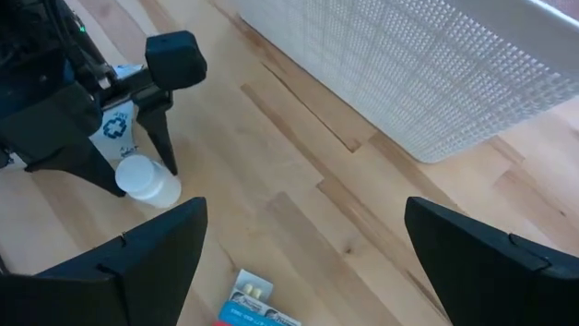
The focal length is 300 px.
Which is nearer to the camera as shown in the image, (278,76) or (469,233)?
(469,233)

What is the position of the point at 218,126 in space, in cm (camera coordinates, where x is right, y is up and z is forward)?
(-8.5, 4.4, 35.6)

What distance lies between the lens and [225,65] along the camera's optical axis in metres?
0.382

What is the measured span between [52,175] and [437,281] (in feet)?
1.320

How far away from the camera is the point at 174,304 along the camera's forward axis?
0.081 m

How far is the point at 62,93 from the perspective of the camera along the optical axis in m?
0.167

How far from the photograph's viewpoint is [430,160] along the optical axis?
0.321m

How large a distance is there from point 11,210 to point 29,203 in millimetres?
19

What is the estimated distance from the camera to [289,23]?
0.318 m

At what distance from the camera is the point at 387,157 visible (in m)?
0.340

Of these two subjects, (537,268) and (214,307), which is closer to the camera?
(537,268)

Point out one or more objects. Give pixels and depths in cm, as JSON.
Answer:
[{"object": "bin", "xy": [435, 72], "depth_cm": 21.6}]

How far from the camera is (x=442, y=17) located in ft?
0.581

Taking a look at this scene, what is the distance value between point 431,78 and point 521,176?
7.85 inches

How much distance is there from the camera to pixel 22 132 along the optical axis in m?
0.171

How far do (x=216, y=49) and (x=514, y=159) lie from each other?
0.380m

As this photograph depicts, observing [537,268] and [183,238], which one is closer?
[537,268]

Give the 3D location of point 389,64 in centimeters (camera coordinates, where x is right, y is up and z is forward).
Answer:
(8.2, 8.1, 24.7)
